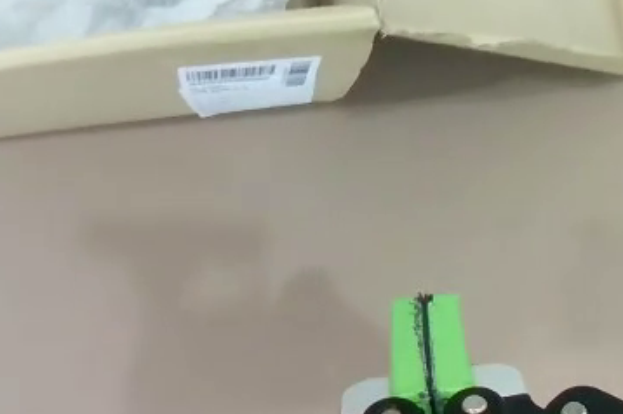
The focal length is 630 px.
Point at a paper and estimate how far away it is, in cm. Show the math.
Location: (263, 84)
Edges: (179, 93), (316, 80)
Size in pixels = sqrt((316 - 179)^2 + (93 - 80)^2) = 138 px
Real size: about 5.4 cm
Depth = focal length * real size / size in pixels = 630 * 5.4 / 138 = 24.7 cm
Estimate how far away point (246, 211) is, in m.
0.291
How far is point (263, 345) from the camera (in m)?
0.286
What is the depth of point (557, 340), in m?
0.321
